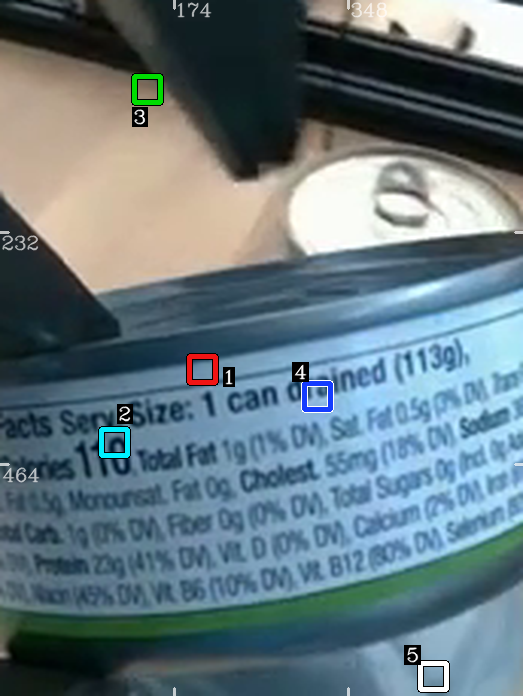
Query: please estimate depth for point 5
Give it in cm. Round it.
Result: Roughly 14 cm.
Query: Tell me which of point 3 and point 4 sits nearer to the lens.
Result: Point 4.
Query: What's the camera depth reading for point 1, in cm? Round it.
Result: Roughly 9 cm.
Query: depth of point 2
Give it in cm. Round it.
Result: Roughly 9 cm.
